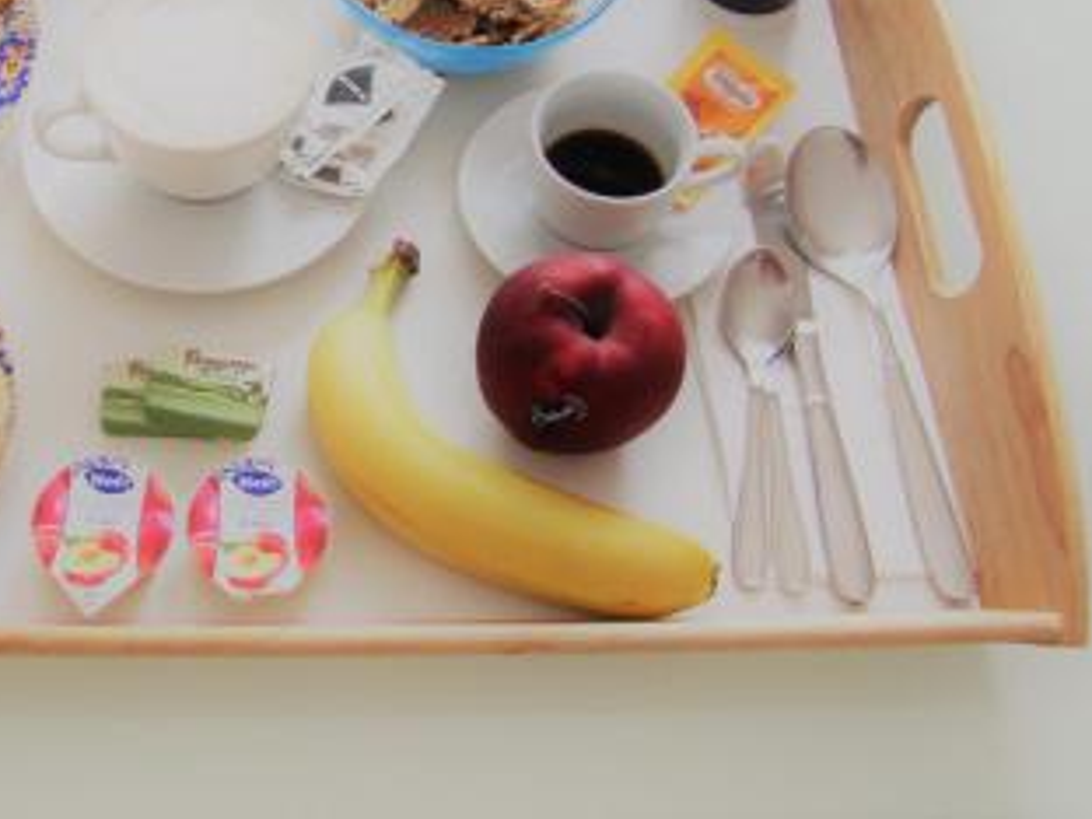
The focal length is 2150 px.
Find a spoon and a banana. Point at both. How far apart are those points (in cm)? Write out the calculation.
Spoon: pixel (859, 260), depth ~ 86.1 cm
Banana: pixel (477, 484), depth ~ 79.0 cm
Offset in the image plane ~ 18.1 cm
Depth offset = 86.1 - 79.0 = 7.1 cm
Distance = sqrt(offset in the image plane**2 + depth offset**2) = sqrt(18.1**2 + 7.1**2) = 19.4 cm
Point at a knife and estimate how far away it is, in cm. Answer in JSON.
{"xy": [813, 390], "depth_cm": 83.2}
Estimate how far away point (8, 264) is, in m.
0.877
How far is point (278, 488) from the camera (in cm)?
80.4
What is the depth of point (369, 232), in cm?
88.4
